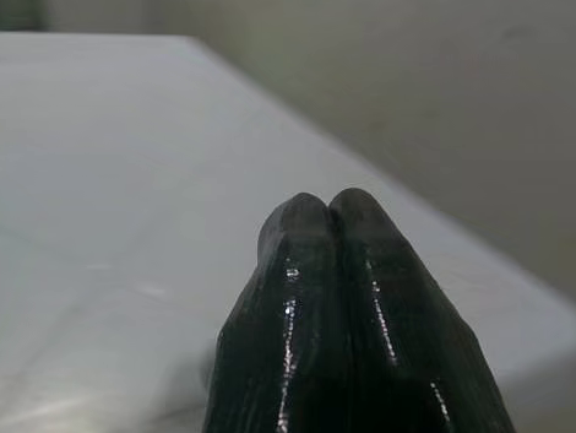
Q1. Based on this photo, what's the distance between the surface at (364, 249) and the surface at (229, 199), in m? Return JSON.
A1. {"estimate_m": 0.301}

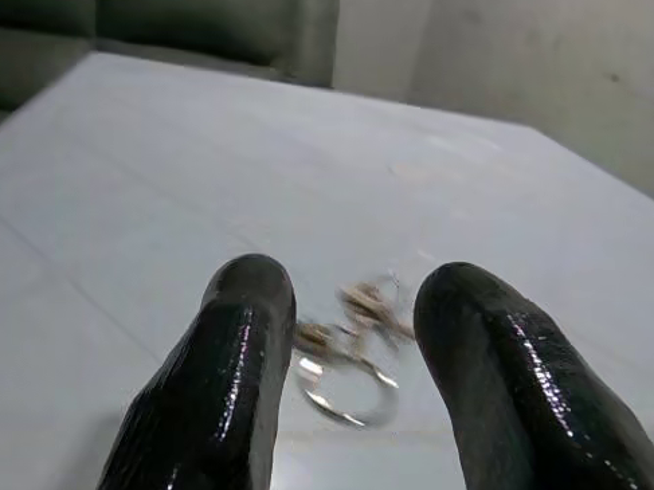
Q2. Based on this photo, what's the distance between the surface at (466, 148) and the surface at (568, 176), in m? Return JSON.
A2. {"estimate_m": 0.140}

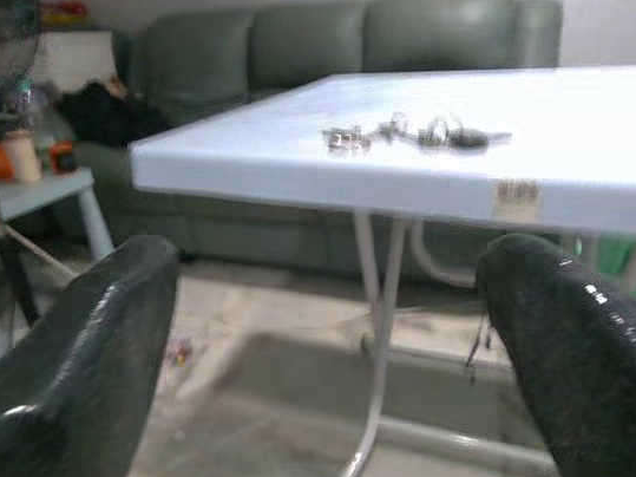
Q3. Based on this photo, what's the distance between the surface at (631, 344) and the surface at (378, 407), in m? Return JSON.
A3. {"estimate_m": 0.894}

